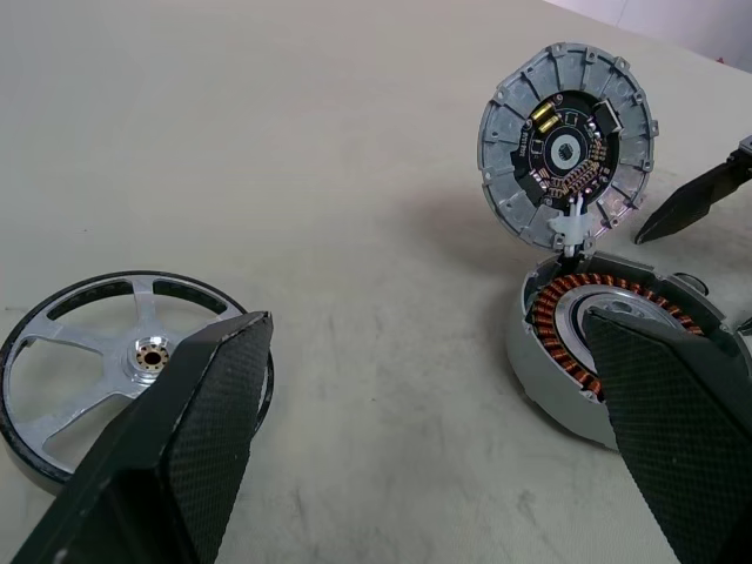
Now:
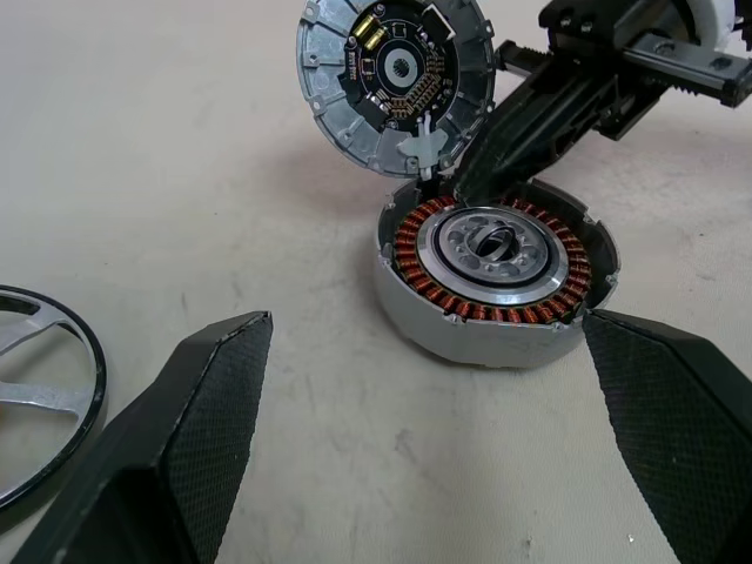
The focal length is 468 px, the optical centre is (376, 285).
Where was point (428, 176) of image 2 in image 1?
[570, 254]
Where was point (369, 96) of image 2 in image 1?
[532, 173]
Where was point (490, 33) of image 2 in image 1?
[655, 133]
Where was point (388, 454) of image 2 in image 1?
[510, 510]
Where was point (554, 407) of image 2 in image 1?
hidden
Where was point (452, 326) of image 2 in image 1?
[587, 401]
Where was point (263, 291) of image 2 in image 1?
[401, 329]
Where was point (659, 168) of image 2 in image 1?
out of view
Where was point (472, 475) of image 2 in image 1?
[590, 550]
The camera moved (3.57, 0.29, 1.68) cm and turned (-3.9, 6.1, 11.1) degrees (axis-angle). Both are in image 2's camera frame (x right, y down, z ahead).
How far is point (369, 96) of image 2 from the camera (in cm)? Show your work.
In image 1: (532, 173)
Lens distortion: small
With the camera's turn undone = (532, 173) rotated by (3.9, -6.1, -11.1) degrees = (454, 119)
Shift in x = 454 - 369 = 85 px
Pixels from centre = 454 - 376 = 78 px
Depth = (focal length · move right - pixels from centre · move ahead) / shift = (468 · 3.57 - 78 · 1.68) / 85 = (1670.76 - 131.04) / 85 = 1539.72 / 85 = 18.1 cm
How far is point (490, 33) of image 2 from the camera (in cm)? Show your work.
In image 1: (655, 133)
Lens distortion: small
With the camera's turn undone = (655, 133) rotated by (3.9, -6.1, -11.1) degrees = (562, 61)
Shift in x = 562 - 490 = 72 px
Pixels from centre = 562 - 376 = 186 px
Depth = (focal length · move right - pixels from centre · move ahead) / shift = (468 · 3.57 - 186 · 1.68) / 72 = (1670.76 - 312.48) / 72 = 1358.28 / 72 = 18.9 cm
